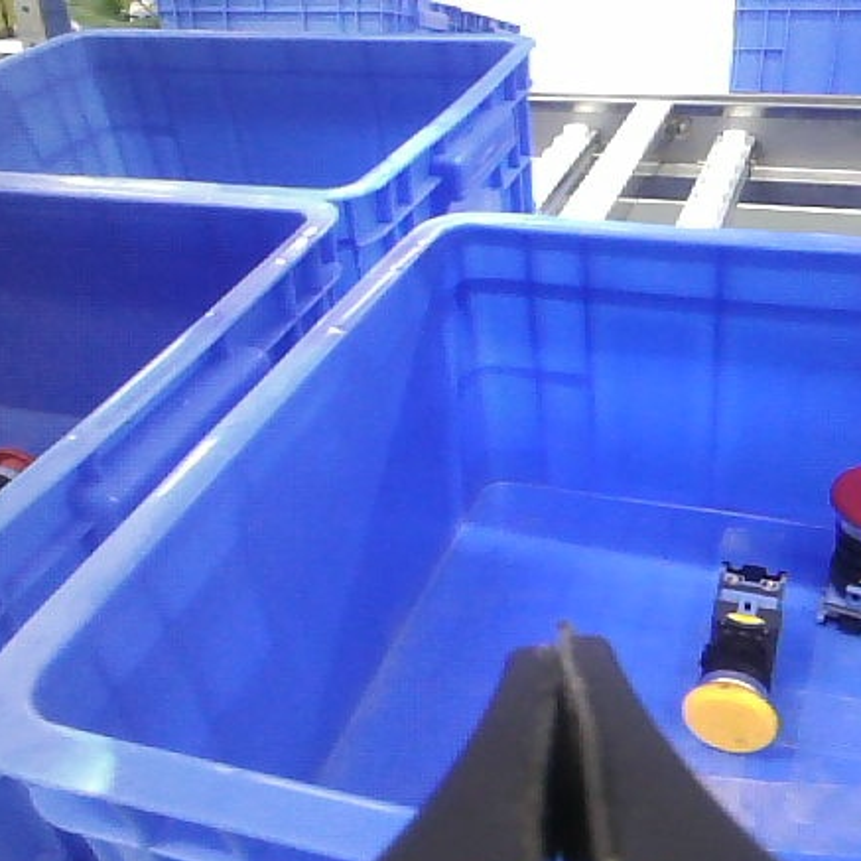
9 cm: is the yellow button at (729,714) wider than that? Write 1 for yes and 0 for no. 0
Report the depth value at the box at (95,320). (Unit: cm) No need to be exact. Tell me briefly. Close to 57 cm.
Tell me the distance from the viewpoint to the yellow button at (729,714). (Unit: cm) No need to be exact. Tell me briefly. Approximately 40 cm.
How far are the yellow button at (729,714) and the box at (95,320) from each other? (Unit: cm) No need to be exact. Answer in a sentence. That's roughly 42 cm.
